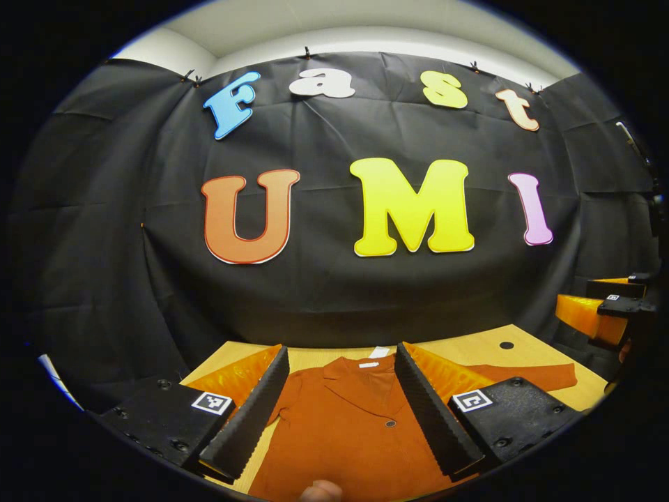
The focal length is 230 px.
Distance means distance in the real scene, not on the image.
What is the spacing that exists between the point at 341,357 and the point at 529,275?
2.335 feet

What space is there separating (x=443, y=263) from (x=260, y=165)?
0.618m

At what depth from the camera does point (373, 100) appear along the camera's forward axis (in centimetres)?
59.4

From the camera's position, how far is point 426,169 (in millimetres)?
572

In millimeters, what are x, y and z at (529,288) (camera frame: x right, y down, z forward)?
(702, 151, 562)

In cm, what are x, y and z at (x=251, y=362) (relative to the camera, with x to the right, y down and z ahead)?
(-5.0, 7.3, 10.9)

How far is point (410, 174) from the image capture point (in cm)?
57.8

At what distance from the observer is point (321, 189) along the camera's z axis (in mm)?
587

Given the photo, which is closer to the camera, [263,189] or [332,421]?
[332,421]

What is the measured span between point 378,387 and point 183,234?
0.737 meters

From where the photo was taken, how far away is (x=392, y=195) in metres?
0.574

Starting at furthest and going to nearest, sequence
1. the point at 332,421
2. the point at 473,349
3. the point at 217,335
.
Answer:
the point at 217,335 → the point at 473,349 → the point at 332,421

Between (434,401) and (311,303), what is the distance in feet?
1.786

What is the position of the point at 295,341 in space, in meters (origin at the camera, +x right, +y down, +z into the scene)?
(-0.126, 0.322, 0.639)

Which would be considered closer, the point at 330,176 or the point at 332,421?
the point at 332,421

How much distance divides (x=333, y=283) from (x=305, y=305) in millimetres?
109

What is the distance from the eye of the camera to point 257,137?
1.967ft

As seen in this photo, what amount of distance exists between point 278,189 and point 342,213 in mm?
196

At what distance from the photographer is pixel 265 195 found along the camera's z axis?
59.3 centimetres

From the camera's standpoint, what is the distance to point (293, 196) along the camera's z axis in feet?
1.931

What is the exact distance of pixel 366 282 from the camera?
572 millimetres

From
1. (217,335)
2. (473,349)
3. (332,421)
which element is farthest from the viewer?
(217,335)

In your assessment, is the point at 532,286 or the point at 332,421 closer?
the point at 332,421
